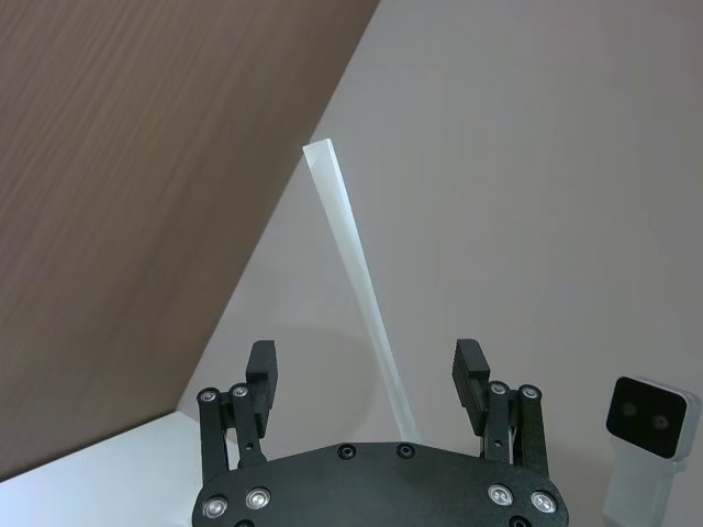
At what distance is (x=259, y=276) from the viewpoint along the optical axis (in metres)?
0.766

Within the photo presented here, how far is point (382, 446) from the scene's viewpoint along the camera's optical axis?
0.460 feet

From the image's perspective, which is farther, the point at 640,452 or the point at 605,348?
the point at 605,348

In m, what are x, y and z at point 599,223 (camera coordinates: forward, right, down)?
(0.651, 0.378, -0.064)

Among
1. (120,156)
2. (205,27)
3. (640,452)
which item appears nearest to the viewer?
(640,452)

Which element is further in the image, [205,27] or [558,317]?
[558,317]

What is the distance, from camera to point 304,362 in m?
0.738

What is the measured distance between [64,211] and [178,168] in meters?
0.141

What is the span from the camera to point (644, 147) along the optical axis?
65.1 centimetres

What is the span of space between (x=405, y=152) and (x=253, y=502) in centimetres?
67.8

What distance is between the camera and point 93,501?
46.7cm

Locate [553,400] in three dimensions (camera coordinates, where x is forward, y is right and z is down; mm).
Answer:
(643, 303, 201)

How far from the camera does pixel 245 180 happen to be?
2.063ft

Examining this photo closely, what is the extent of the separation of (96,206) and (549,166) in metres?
0.627

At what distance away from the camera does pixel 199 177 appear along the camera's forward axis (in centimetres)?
51.9

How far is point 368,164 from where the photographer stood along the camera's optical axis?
74.9cm

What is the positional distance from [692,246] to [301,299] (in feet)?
1.975

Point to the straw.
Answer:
(352, 275)
